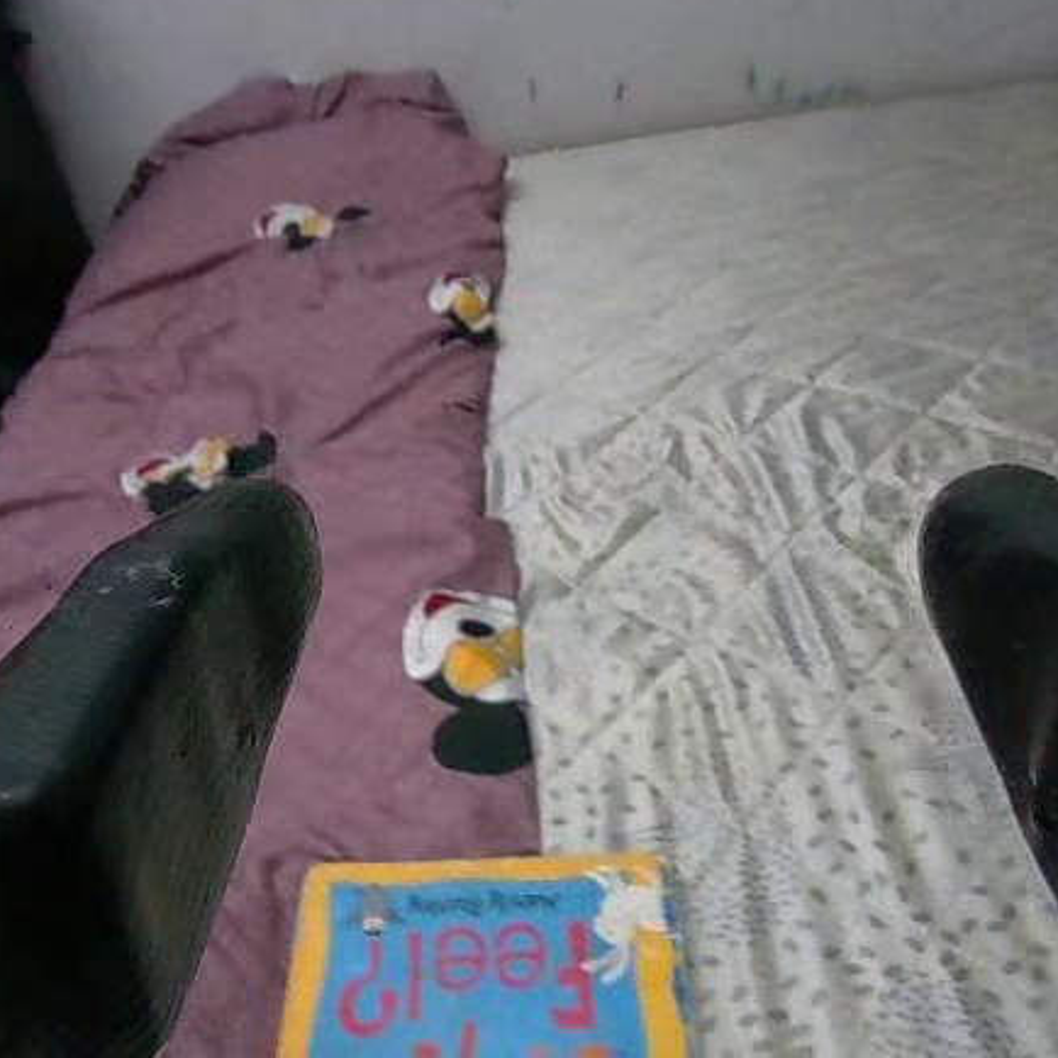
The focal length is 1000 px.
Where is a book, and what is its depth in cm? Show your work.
Position in the image: (469, 959)
Opposite edges: (293, 955), (678, 955)
Apparent size = 678 - 293 = 385 px
Physical size ~ 16.6 cm
Distance = focal length * physical size / apparent size = 1000 * 16.6 / 385 = 43.1 cm
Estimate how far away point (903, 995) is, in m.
0.414
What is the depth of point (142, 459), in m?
0.794
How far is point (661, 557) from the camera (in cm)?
66.3
